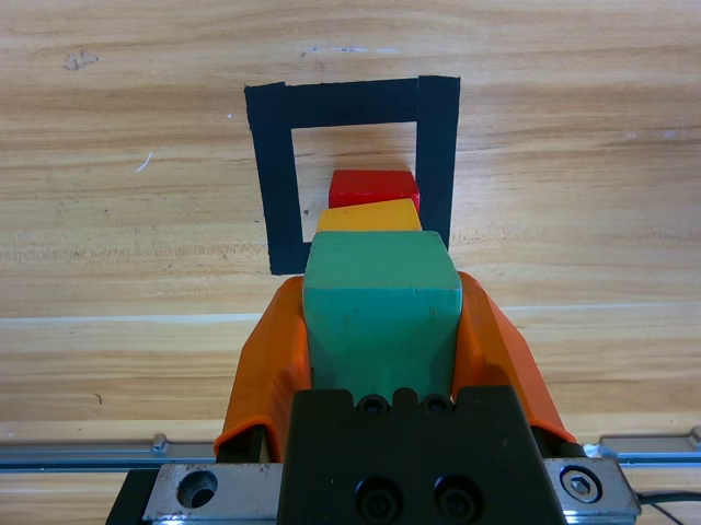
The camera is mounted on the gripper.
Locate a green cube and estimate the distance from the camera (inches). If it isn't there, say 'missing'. (x=380, y=312), 4 inches
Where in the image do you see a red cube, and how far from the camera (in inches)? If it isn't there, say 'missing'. (x=375, y=186), 8 inches
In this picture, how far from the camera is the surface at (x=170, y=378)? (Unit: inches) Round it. 12 inches
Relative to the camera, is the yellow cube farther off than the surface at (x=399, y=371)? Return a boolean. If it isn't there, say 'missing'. true
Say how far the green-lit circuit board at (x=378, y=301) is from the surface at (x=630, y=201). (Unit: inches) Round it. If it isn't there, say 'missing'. missing
